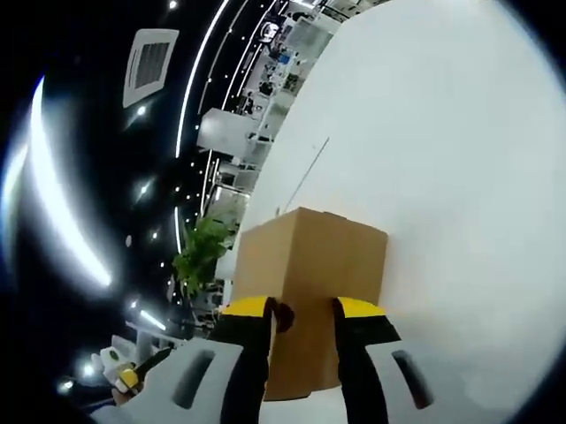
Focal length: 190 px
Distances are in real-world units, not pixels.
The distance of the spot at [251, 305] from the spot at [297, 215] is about 6.4 centimeters.
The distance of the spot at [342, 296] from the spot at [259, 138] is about 326.0 centimeters.
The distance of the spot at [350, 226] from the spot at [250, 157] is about 319.3 centimeters.
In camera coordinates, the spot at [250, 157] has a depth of 305.1 centimeters.
